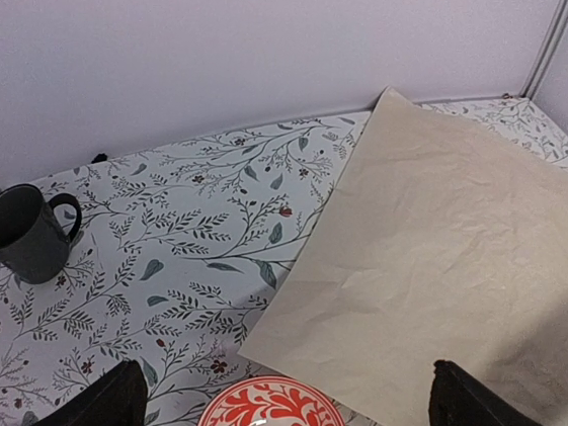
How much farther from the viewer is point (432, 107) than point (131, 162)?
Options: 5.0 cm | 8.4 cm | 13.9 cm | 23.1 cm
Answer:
13.9 cm
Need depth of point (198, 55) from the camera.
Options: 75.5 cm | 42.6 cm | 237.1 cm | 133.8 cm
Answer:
42.6 cm
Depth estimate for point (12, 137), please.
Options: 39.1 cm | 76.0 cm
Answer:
39.1 cm
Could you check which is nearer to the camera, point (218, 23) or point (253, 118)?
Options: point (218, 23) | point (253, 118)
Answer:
point (218, 23)
